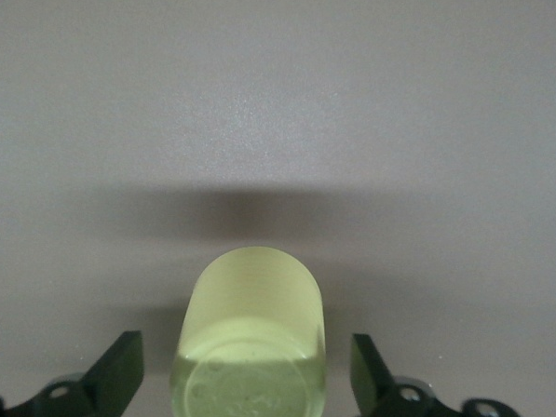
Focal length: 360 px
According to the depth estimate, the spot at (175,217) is 0.20 metres from the camera.
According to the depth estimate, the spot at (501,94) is 0.20 metres from the camera.
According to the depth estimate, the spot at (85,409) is 0.10 metres from the camera.
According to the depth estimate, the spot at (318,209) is 0.20 metres from the camera.
